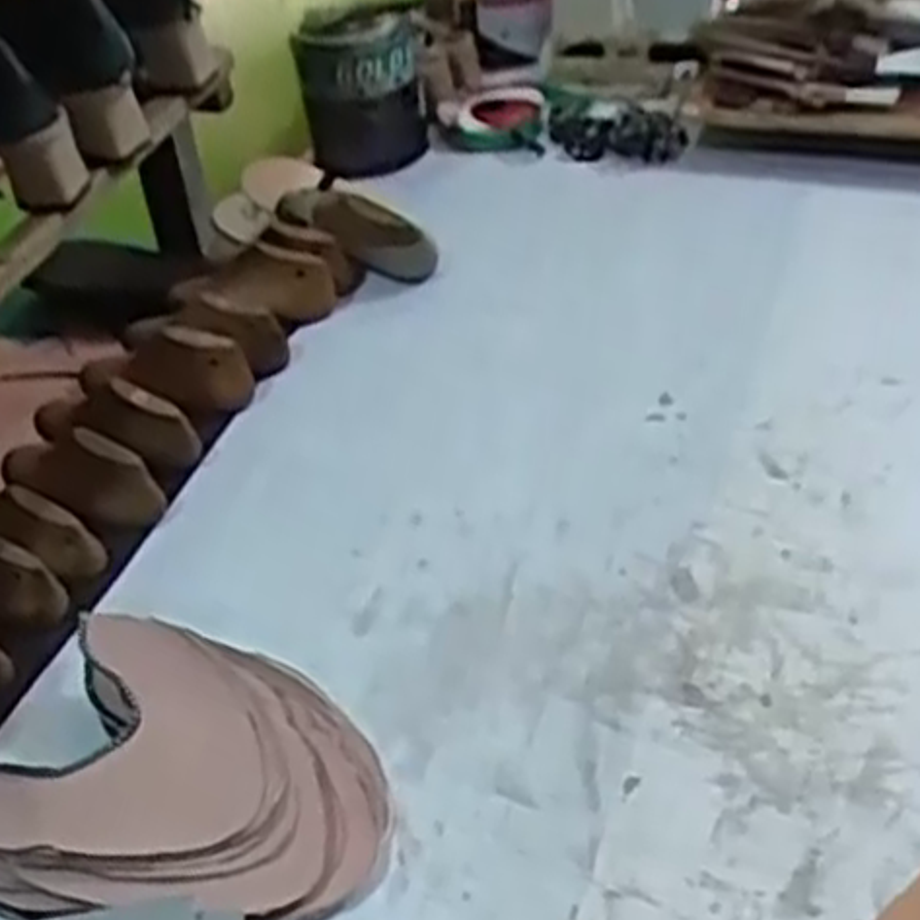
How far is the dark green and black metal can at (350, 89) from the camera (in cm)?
123.5
